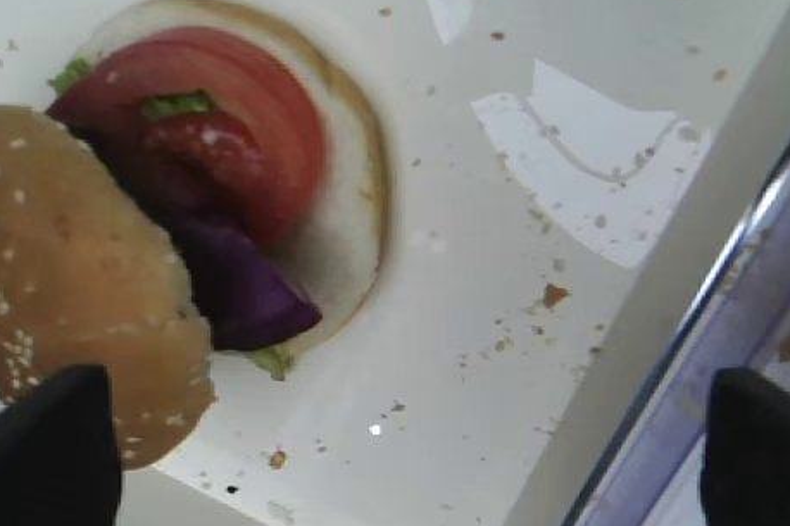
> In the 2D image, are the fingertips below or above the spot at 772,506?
Above
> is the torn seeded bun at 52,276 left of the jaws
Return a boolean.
True
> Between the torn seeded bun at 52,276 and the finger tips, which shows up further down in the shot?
The finger tips
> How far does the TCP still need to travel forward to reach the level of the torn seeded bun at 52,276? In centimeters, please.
4.6
